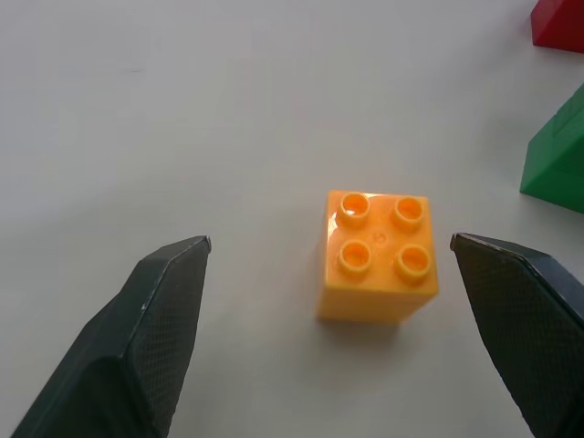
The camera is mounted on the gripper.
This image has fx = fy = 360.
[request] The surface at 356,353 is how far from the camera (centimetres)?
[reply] roughly 11 cm
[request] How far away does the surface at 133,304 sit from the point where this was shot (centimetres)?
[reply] roughly 6 cm
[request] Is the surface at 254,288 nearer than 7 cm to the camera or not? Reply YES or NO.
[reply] NO
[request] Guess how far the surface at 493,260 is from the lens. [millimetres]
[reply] roughly 80 mm
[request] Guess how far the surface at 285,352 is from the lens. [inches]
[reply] roughly 4 in
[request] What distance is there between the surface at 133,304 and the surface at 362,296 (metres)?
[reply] roughly 0.06 m
